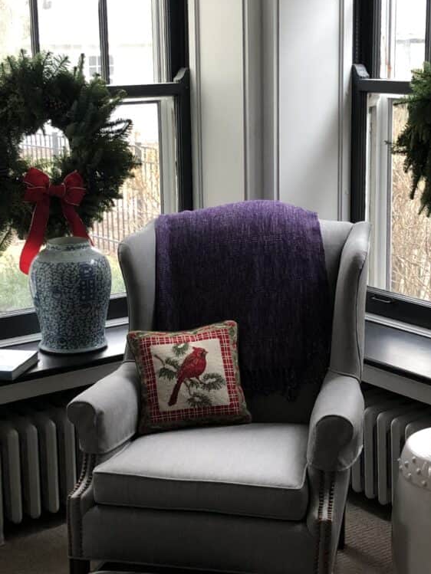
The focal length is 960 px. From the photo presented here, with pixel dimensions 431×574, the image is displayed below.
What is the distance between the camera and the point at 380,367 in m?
2.95

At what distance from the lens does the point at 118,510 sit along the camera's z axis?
2434 millimetres

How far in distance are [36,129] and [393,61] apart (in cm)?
124

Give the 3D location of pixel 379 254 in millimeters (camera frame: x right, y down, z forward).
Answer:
(586, -118, 3420)

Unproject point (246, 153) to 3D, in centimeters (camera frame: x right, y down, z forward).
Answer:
(11, -47, 337)

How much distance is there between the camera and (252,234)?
2.89 meters

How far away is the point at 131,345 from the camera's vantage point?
2.76 meters

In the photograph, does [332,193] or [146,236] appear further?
[332,193]

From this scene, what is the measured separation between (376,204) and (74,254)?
1.13 m

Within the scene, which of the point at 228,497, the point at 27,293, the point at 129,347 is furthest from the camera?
the point at 27,293

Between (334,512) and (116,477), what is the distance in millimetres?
552

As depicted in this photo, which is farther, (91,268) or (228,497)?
(91,268)

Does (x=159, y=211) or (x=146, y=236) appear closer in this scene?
(x=146, y=236)

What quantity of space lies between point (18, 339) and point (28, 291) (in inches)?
7.2

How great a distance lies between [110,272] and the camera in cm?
309

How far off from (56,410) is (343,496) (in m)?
1.04

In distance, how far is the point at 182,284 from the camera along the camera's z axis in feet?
9.54

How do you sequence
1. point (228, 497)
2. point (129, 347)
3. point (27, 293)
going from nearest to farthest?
point (228, 497) → point (129, 347) → point (27, 293)

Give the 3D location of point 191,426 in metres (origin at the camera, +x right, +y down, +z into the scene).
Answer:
(-0.07, 0.39, 2.71)

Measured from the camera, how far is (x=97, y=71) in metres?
3.31

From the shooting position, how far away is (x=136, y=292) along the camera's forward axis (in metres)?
2.84

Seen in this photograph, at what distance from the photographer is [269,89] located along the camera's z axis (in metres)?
3.32

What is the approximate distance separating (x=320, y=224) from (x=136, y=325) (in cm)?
64
